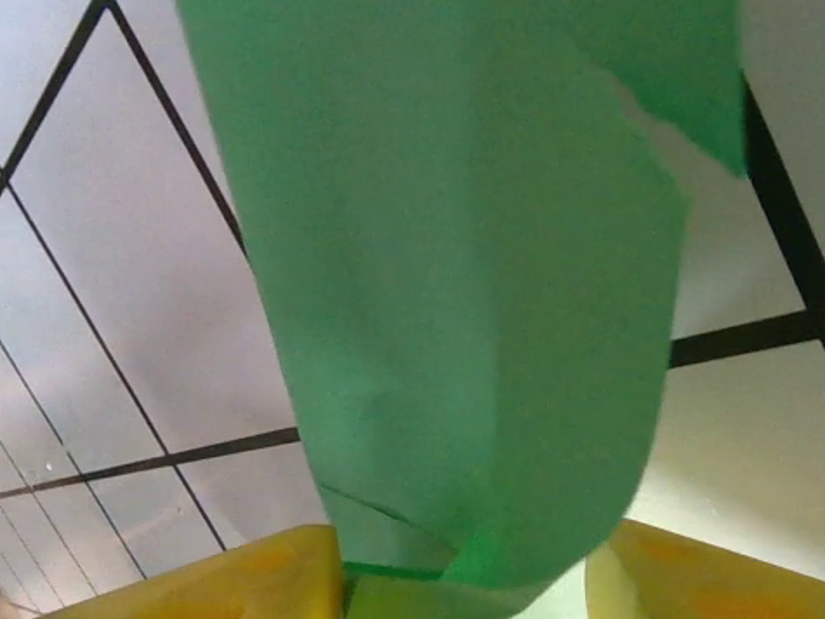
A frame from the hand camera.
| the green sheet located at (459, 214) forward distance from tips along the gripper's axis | 2.8 cm. |
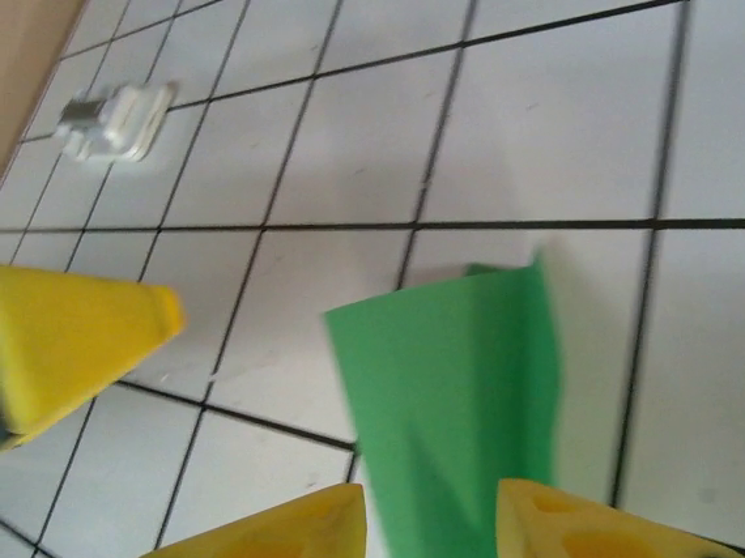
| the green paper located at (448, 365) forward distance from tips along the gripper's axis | 7.7 cm. |
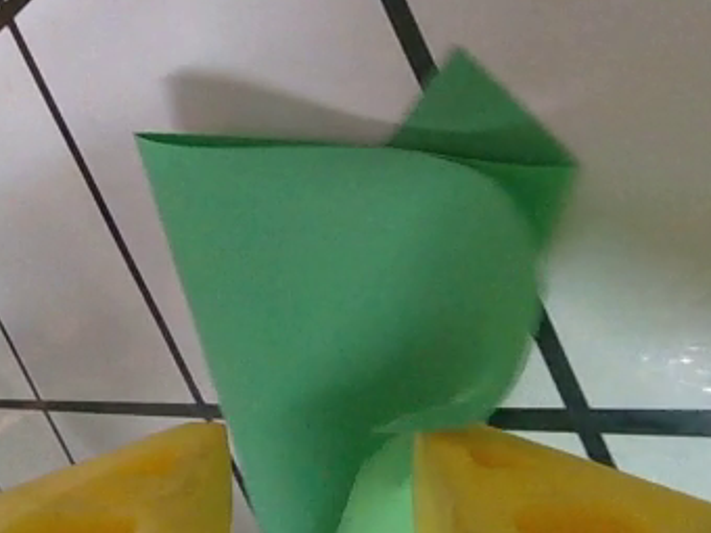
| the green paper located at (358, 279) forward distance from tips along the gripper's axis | 3.9 cm. |
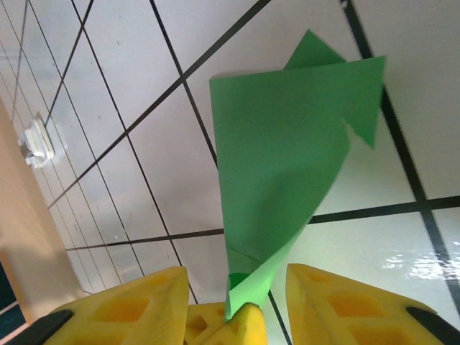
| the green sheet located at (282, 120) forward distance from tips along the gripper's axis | 6.3 cm. |
